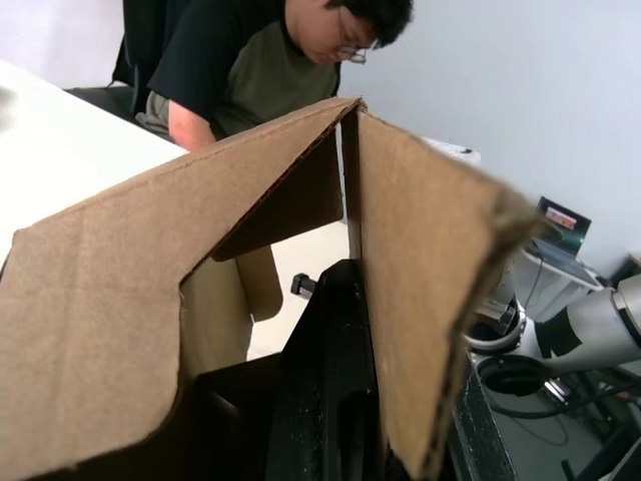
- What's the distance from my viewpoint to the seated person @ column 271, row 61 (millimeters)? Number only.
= 889
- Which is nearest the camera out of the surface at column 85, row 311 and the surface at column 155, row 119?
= surface at column 85, row 311
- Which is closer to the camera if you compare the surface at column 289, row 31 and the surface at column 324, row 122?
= surface at column 324, row 122
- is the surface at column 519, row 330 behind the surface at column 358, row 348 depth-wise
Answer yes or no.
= yes
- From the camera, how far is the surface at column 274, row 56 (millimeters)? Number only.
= 887
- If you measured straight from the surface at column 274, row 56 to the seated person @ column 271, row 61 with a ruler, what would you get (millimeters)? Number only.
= 13
